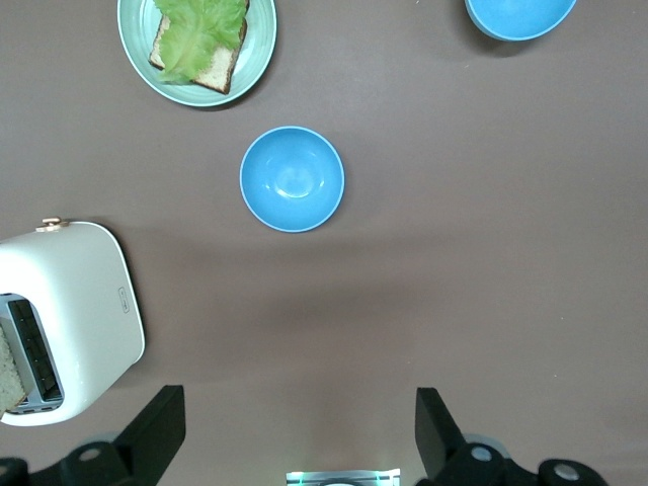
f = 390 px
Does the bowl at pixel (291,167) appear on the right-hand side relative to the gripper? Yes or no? no
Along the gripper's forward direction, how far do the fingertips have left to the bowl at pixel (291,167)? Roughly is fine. about 38 cm
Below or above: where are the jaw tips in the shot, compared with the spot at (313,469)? above
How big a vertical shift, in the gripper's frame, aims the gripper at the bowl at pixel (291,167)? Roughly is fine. up by 14 cm
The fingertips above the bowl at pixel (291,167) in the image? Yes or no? no
